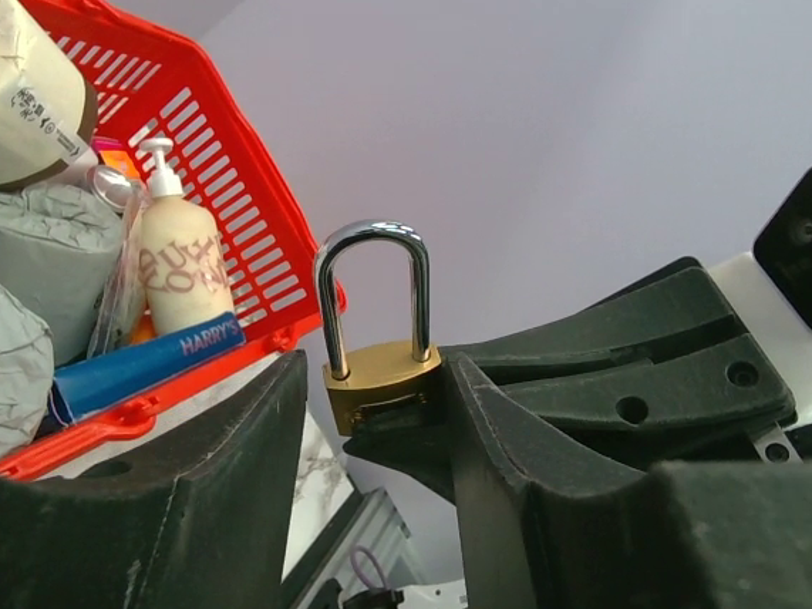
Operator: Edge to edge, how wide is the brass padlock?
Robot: 2.5 cm
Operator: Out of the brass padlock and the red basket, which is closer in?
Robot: the brass padlock
